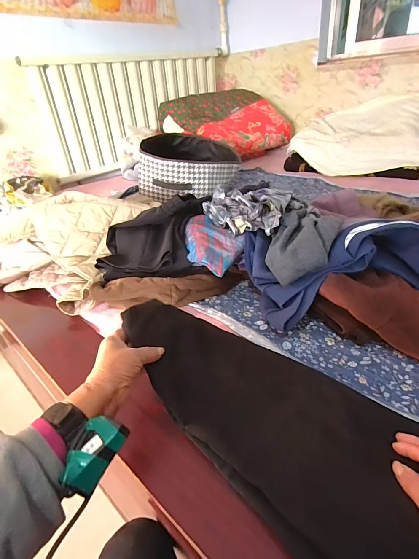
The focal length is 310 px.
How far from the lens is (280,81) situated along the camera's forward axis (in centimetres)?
184.6

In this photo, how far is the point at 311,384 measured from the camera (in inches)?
17.96

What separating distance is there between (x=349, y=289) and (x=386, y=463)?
9.98 inches

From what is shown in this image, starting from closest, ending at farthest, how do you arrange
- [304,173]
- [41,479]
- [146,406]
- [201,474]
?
[41,479] < [201,474] < [146,406] < [304,173]

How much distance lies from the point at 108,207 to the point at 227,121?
43.24 inches

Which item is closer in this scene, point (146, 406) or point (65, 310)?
point (146, 406)

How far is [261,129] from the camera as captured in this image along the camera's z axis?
1.715 meters

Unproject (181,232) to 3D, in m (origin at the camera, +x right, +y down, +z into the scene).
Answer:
(-0.065, -0.108, 0.731)

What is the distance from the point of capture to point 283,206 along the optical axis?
2.234 feet

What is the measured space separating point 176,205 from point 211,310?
0.272m

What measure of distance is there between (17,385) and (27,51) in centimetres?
147.5

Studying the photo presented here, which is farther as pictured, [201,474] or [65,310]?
[65,310]

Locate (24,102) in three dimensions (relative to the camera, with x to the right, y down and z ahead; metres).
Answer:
(-0.781, -0.747, 1.330)

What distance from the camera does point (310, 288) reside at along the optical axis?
0.565 m

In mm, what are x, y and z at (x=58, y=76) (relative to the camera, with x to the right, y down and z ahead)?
(-662, -891, 1382)

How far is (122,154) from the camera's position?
166.9 cm

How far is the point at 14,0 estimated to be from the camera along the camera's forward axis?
1.236 m

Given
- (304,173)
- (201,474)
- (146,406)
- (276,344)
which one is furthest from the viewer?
(304,173)

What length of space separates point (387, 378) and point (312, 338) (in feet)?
0.418

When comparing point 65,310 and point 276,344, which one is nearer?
point 276,344

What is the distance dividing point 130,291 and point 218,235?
0.739ft

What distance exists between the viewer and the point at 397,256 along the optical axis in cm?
59.9

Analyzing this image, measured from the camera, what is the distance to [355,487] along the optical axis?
0.341 m
